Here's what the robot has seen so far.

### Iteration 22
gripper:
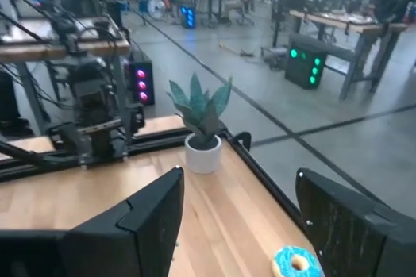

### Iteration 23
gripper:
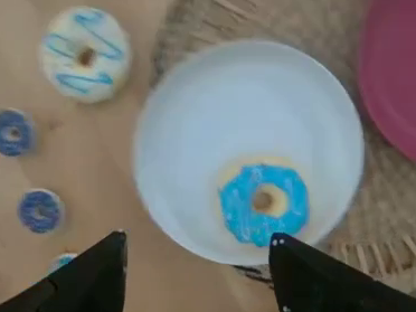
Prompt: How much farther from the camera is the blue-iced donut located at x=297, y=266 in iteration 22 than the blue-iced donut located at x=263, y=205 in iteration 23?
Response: 14.4 centimeters

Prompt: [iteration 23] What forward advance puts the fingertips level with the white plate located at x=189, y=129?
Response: 23.8 centimeters

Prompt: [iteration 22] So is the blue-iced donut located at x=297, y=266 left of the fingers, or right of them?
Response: Right

